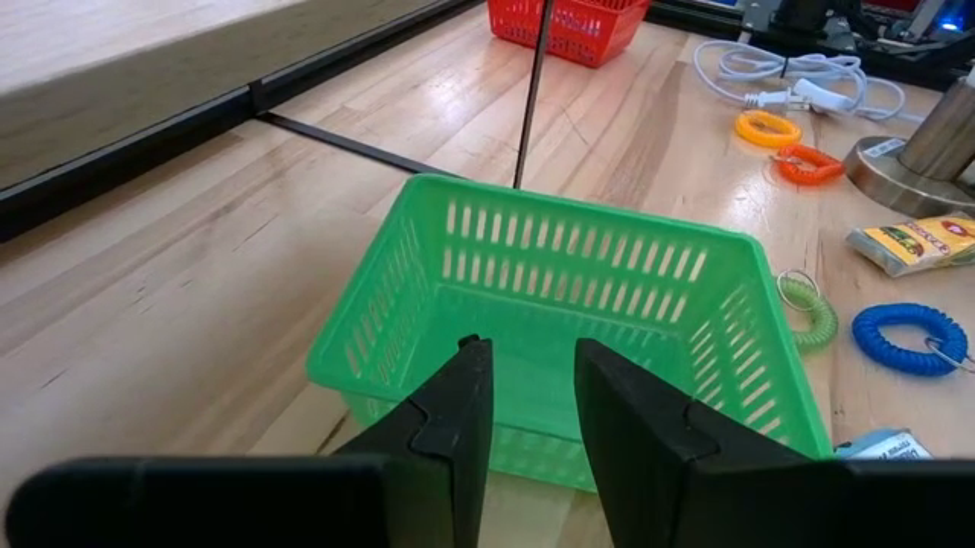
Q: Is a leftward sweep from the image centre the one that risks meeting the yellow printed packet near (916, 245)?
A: No.
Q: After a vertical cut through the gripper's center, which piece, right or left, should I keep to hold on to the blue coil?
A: Right.
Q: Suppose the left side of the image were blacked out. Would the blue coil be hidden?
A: No.
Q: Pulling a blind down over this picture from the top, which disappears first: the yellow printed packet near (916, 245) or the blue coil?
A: The yellow printed packet.
